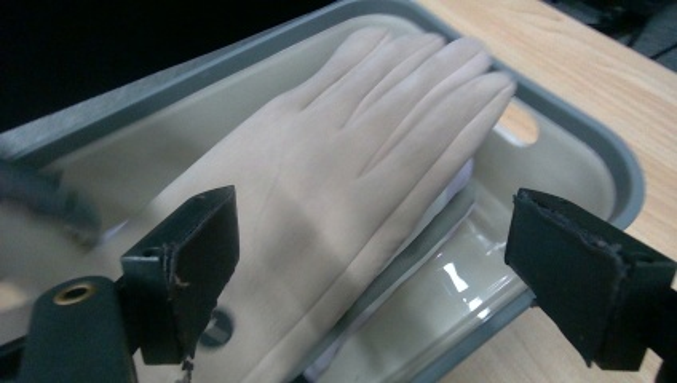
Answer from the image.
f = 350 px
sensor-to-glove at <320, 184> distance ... 13.6 cm.
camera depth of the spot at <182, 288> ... 6.6 cm.
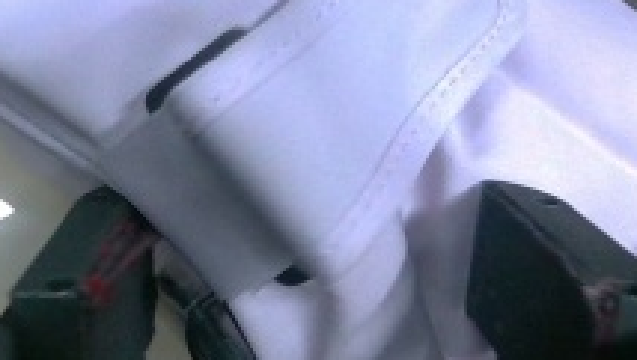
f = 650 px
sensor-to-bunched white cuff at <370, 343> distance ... 11.3 cm.
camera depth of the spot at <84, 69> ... 10.0 cm.
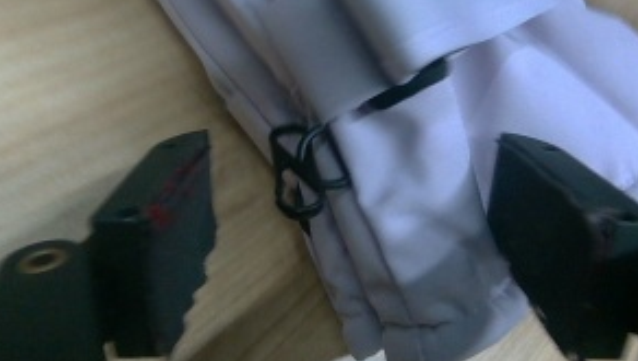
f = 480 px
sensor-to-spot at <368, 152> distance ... 9.4 cm.
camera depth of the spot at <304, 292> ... 12.2 cm.
